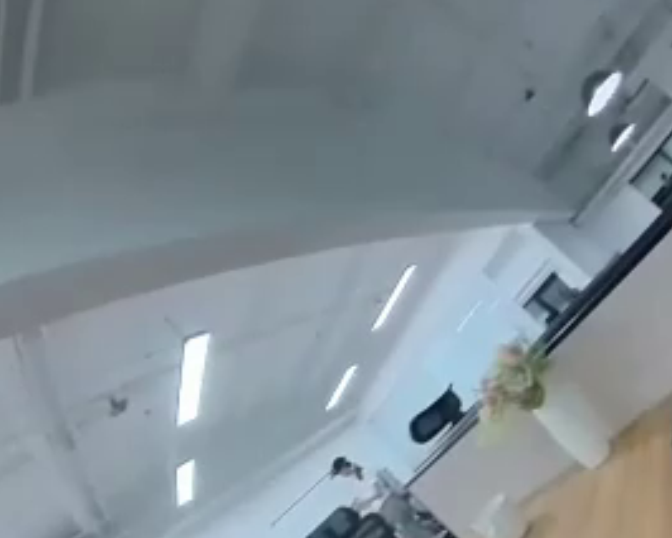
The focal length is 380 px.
Prompt: Which is the far one, the spot at <582, 377> or the spot at <544, 246>?
[A] the spot at <582, 377>
[B] the spot at <544, 246>
Response: B

Prompt: Which is the far one, the spot at <327, 213> or the spot at <418, 486>?
[A] the spot at <418, 486>
[B] the spot at <327, 213>
Response: B

Prompt: Which is the far one, the spot at <125, 215> or the spot at <226, 514>?
[A] the spot at <226, 514>
[B] the spot at <125, 215>
Response: A

Prompt: How far is the spot at <125, 215> away from the spot at <226, 514>?
[A] 8.4ft
[B] 2.6ft
[C] 15.0ft
[D] 4.7ft
Response: C

Prompt: Please estimate how far the spot at <582, 377> lies from the spot at <327, 213>.
[A] 17.1ft
[B] 2.8ft
[C] 9.4ft
[D] 5.2ft
Response: D

Prompt: In this picture, how far from the camera is the spot at <473, 193>?
[A] 5.4ft
[B] 22.8ft
[C] 2.6ft
[D] 11.1ft
Response: D

Prompt: Distance, the spot at <418, 486> to the spot at <544, 246>?
[A] 7.1ft
[B] 14.4ft
Response: B

